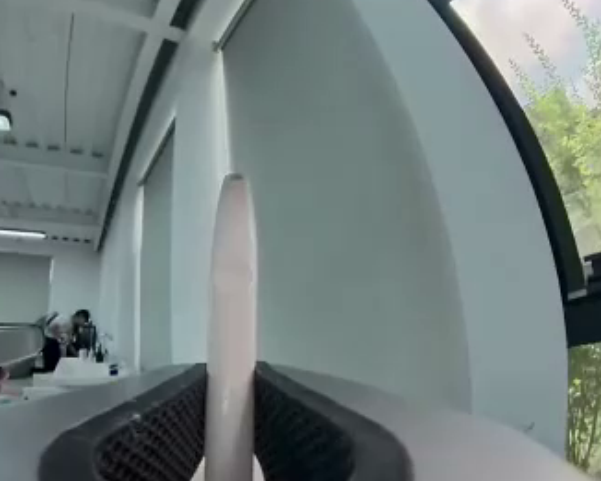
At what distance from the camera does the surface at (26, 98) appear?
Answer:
4.7 ft
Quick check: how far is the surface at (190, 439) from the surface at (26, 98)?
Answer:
9.4 ft
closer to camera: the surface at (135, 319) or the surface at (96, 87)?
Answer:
The surface at (96, 87)
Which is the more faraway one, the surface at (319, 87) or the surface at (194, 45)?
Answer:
The surface at (194, 45)
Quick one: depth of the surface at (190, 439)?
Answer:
0.3 ft
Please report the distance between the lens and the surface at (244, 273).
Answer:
0.4 ft
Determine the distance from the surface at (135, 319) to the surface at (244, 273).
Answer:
8.9 ft
